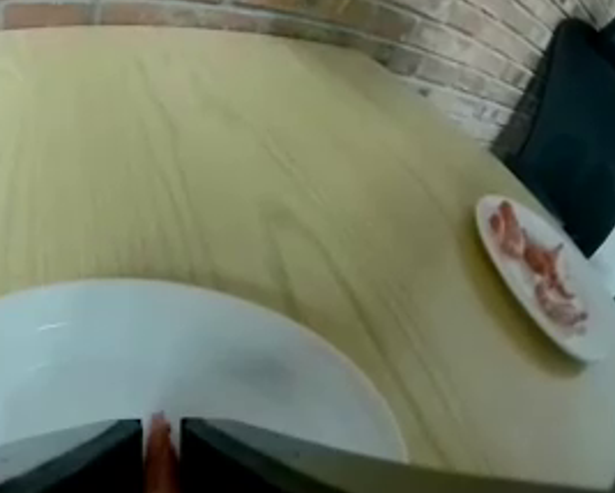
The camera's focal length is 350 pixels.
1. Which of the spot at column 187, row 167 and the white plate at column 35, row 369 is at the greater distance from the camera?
I'd go with the spot at column 187, row 167.
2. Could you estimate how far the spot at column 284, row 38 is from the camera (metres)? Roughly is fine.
Somewhere near 0.49 m.
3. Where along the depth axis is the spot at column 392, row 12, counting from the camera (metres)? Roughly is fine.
Looks like 0.57 m.
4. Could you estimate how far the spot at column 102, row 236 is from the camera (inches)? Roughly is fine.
Its depth is about 6 in.
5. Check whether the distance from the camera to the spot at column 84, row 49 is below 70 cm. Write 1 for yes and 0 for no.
1
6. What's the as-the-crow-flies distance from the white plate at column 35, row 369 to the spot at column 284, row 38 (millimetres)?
roughly 543 mm
